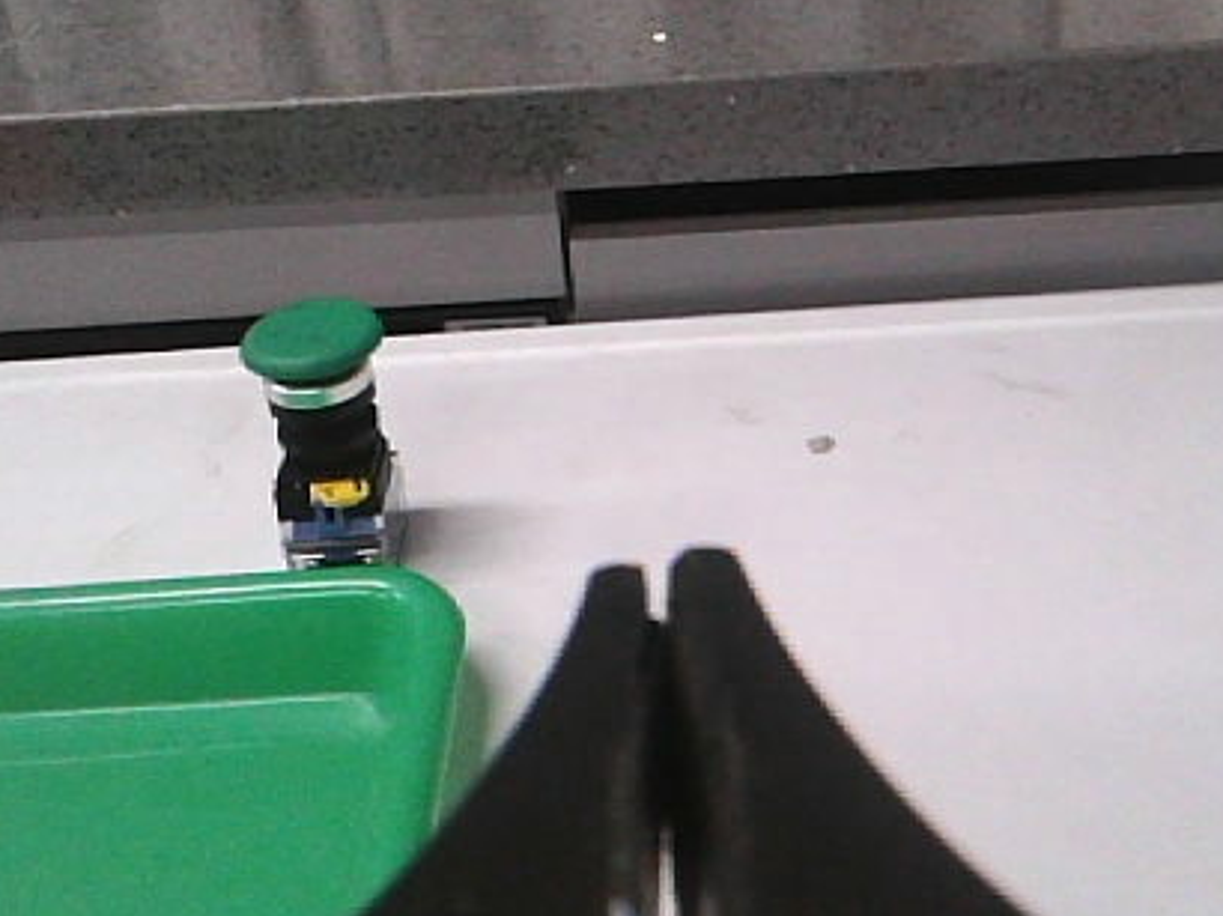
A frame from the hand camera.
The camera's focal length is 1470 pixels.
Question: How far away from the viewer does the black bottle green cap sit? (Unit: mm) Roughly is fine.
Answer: 399 mm

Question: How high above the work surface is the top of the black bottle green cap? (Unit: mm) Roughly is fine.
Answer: 78 mm

